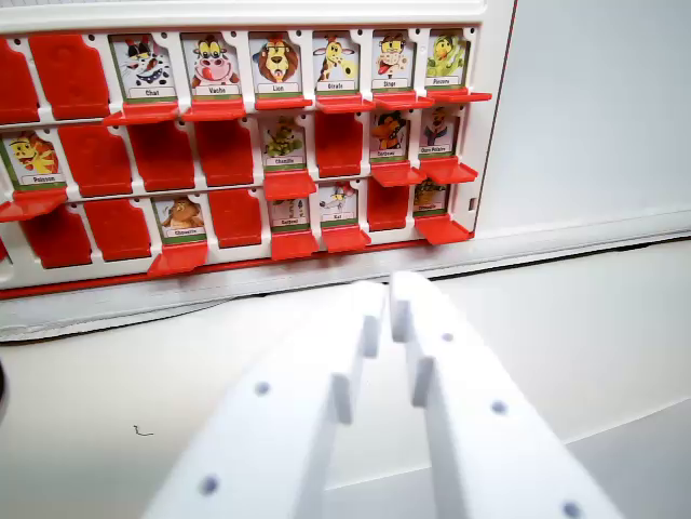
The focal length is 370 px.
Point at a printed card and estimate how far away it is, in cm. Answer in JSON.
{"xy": [145, 75], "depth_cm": 18.6}
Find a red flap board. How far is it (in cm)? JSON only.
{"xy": [68, 65], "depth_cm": 17.3}
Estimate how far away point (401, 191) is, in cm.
23.9
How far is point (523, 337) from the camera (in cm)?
27.3
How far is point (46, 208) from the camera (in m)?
0.184
